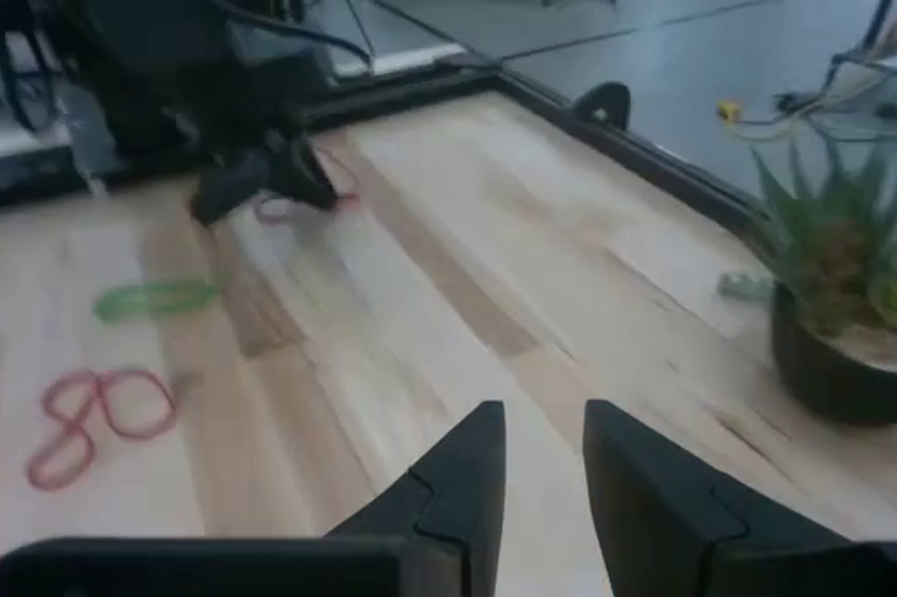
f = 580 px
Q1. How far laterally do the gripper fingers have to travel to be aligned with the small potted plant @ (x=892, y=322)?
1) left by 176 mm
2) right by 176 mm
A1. 2

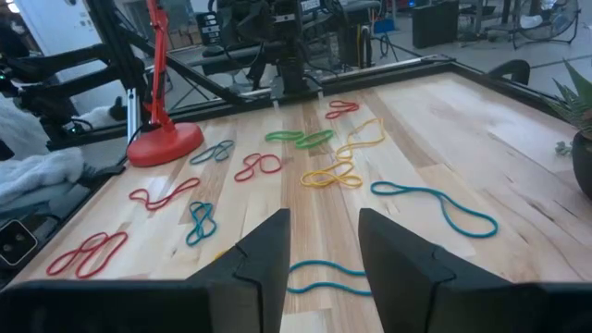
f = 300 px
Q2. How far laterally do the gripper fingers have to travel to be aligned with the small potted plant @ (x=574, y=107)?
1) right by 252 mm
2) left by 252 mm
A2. 1

